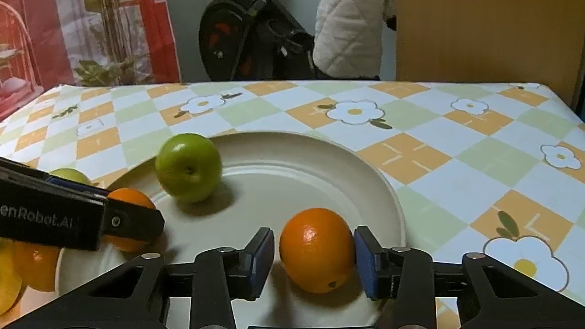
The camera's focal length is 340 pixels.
Operator: In the horizontal range covered by the green fruit at column 189, row 162 and the orange at column 315, row 242, is the green fruit at column 189, row 162 at the right or left end?
Robot: Left
Operator: Towing the orange at column 315, row 242 and the green fruit at column 189, row 162 away from the lens together, is the orange at column 315, row 242 the trailing one?
Robot: Yes
Operator: The orange at column 315, row 242 is not as close as the green fruit at column 189, row 162 to which side edge of the photo, left or right?
Robot: Left
